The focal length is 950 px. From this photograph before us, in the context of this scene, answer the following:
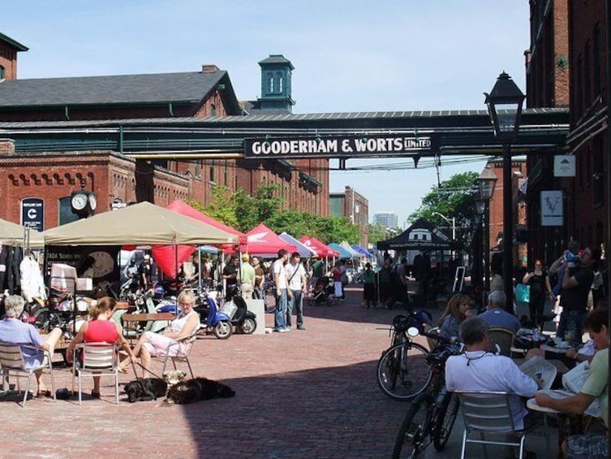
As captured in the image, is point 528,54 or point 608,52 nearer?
point 608,52

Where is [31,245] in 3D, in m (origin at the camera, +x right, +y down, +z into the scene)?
(-7.18, 0.42, 24.73)

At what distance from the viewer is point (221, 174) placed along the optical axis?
64808 mm

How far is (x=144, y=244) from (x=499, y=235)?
61069 millimetres

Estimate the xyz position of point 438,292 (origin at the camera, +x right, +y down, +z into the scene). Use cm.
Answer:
(504, 240, 3594)

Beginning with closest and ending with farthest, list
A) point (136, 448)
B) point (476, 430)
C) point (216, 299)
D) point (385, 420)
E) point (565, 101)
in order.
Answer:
point (476, 430), point (136, 448), point (385, 420), point (216, 299), point (565, 101)

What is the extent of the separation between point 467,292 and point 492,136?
392 inches

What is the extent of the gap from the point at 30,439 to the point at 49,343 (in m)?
2.90

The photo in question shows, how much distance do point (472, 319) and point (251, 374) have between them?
7609 mm

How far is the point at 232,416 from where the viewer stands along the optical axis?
10.8 m

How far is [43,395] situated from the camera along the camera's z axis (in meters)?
12.5

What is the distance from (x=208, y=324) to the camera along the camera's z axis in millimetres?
20881

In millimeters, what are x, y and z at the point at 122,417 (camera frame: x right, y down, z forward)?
(-2105, 2152, 10857)

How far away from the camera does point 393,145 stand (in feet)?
108

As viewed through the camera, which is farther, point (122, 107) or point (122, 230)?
point (122, 107)

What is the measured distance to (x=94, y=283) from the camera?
22938 mm

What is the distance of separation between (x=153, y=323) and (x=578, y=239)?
17642 millimetres

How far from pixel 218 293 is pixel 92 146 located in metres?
17.3

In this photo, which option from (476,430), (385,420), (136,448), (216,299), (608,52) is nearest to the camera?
(608,52)

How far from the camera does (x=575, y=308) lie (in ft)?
49.8

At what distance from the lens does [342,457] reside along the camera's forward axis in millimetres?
8583

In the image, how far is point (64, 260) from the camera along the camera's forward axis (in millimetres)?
22493

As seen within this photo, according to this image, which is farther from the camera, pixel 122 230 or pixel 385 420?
pixel 122 230
